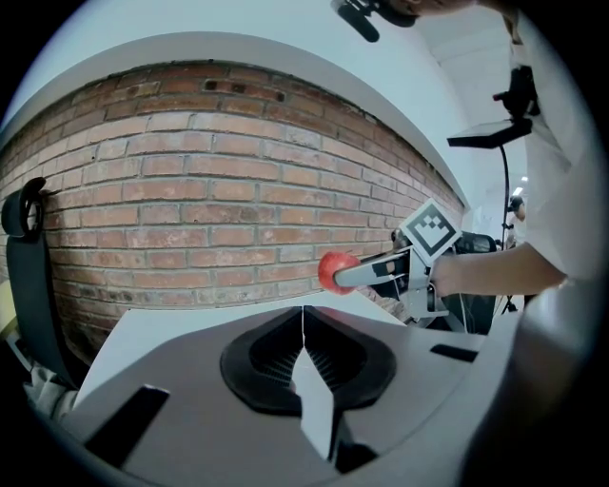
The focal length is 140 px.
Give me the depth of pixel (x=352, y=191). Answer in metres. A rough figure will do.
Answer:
0.49 m
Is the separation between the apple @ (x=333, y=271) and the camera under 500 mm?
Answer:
Yes
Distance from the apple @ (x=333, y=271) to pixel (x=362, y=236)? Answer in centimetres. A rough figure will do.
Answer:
39 cm
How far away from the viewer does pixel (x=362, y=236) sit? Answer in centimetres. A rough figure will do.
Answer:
56 cm
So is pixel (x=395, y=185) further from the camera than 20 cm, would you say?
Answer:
Yes
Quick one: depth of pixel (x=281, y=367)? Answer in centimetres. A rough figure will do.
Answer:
8 cm
